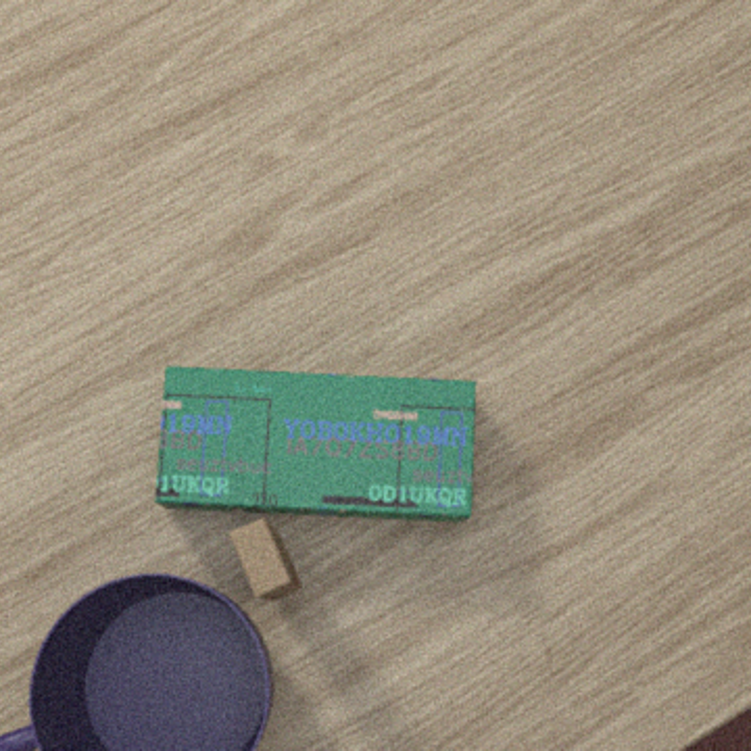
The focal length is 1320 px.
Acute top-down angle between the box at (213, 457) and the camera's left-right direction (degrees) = 3 deg
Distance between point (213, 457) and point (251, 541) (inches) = 3 in
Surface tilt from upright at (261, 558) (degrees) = 90 deg
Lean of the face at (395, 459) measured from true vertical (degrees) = 90 deg
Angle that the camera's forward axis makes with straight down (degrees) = 11 deg
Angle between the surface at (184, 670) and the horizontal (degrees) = 0 deg
